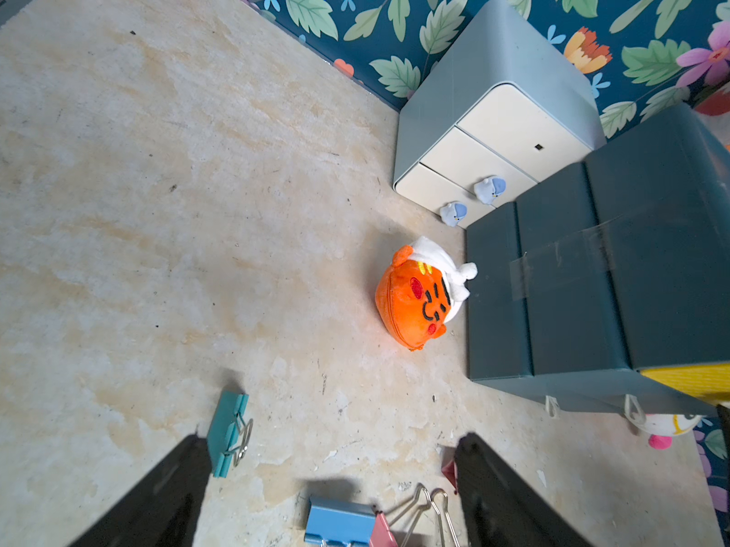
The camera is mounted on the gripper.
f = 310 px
Q1. Out of the blue binder clip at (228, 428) and the drawer at (505, 120), which is the smaller object in actual size?
1) the drawer 2) the blue binder clip
A1. 2

Q2. Given that the blue binder clip won't move, must the drawer at (505, 120) go left or right to reach it?
1) left 2) right
A2. 1

